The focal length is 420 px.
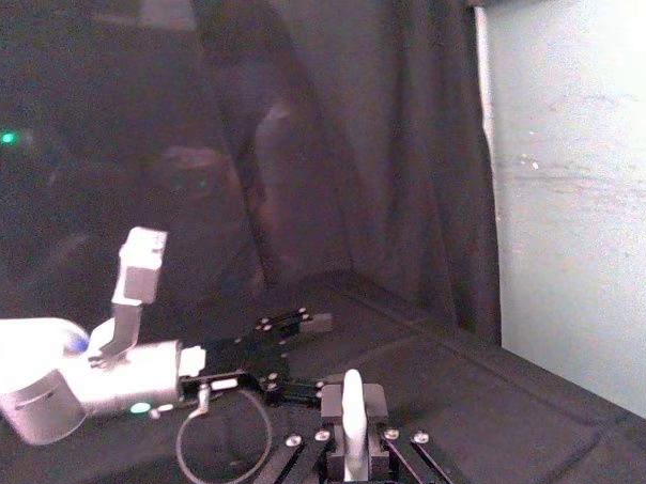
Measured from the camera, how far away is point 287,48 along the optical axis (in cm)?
77.1

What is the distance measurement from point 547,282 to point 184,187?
0.716 metres

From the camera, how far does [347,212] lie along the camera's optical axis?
2.917 ft

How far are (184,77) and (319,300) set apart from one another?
1.515ft

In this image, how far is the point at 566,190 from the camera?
0.730 meters

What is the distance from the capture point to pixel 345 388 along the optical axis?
14.7cm

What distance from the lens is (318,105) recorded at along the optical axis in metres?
0.817

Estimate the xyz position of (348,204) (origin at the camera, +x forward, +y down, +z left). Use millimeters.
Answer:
(884, -78, -53)

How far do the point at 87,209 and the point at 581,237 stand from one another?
2.841ft

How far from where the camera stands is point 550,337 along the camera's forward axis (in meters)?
0.842

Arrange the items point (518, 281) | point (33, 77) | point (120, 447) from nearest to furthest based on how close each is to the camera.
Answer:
point (120, 447), point (33, 77), point (518, 281)

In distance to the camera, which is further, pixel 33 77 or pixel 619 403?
pixel 619 403

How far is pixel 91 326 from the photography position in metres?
0.795

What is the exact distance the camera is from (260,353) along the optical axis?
40.2 cm

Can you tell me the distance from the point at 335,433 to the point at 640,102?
2.289 feet

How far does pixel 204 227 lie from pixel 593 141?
689 mm

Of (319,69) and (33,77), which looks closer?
(33,77)

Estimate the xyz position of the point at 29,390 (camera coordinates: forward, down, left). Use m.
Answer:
(0.341, 0.121, 0.239)

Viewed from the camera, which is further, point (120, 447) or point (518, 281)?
point (518, 281)

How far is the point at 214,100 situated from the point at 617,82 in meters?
0.645

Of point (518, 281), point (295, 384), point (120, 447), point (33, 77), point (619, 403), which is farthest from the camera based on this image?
point (518, 281)

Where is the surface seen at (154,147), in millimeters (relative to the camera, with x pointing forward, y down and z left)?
(740, -166, 297)

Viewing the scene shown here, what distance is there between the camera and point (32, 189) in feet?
2.293
